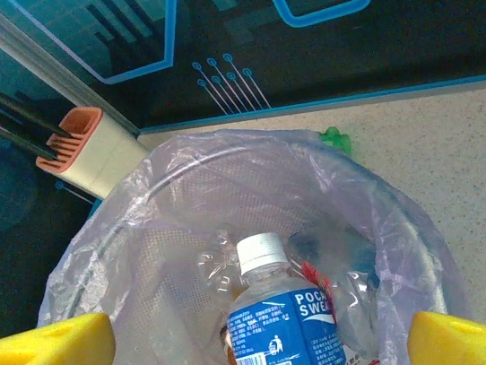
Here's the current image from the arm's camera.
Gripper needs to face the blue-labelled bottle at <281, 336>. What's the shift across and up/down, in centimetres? 1.2 centimetres right, 7.3 centimetres down.
